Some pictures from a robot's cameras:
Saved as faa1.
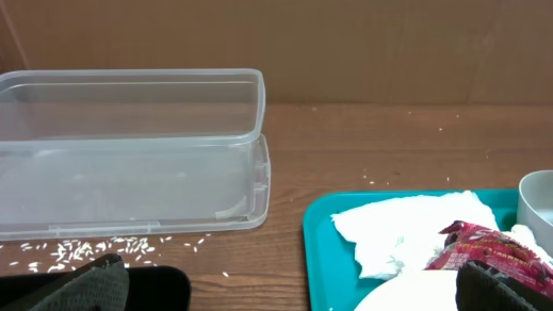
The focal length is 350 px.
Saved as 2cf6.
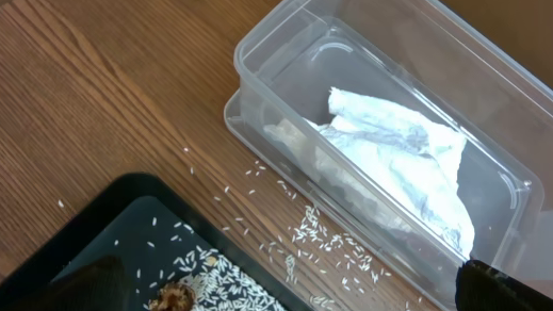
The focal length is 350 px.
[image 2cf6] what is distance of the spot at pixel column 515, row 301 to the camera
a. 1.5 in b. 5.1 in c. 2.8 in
c
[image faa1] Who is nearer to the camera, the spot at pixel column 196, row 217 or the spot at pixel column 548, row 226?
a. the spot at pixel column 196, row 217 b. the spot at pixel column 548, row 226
b
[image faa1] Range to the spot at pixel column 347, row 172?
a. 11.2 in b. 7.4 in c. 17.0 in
c
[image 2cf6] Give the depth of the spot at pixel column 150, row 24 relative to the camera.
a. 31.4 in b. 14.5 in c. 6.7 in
b
